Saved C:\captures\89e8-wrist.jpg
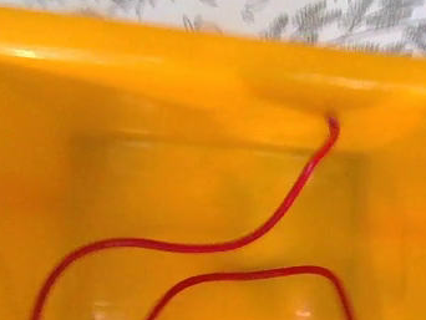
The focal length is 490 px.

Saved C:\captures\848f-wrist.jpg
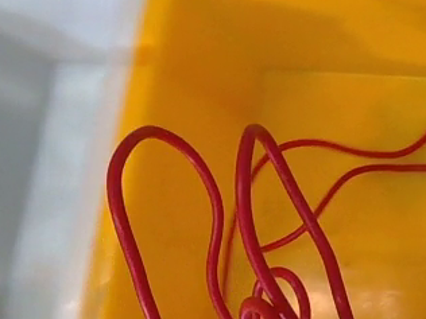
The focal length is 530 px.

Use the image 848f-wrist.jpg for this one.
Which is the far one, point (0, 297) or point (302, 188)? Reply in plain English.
When point (0, 297) and point (302, 188) are compared by camera distance, the farther is point (0, 297).
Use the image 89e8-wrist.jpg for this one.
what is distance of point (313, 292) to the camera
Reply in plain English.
The camera is separated from point (313, 292) by 16.3 cm.
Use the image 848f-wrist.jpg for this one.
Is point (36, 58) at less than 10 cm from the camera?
No
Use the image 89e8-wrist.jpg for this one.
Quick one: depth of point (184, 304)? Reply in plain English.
The depth at point (184, 304) is 16.1 cm.
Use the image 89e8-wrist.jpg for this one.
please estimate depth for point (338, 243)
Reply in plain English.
Point (338, 243) appears at a camera distance of 16.5 cm.
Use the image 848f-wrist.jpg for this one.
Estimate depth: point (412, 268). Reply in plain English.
The range from the camera to point (412, 268) is 18.9 cm.
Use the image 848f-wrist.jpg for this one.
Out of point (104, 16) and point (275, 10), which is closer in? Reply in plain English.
Of point (104, 16) and point (275, 10), the camera is closer to point (275, 10).
